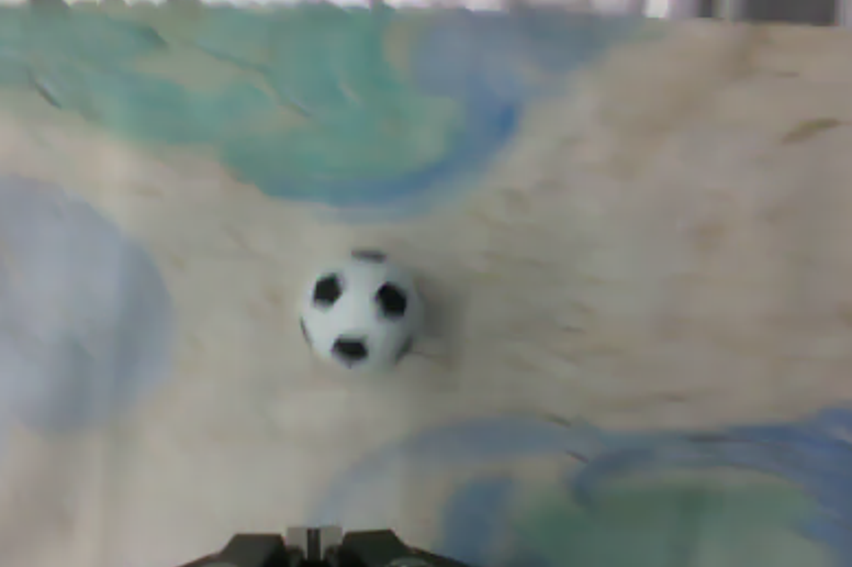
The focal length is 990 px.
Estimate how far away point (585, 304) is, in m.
0.306
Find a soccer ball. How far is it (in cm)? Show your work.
Position in the image: (361, 302)
Edge pixels: (320, 355), (404, 271)
Apparent size = √((404 - 320)² + (355 - 271)²) = 119 px
Actual size ≈ 3.6 cm
Distance from the camera = focal length × actual size / apparent size = 990 × 3.6 / 119 = 29.9 cm
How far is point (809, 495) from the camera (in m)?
0.310
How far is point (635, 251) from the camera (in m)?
0.304
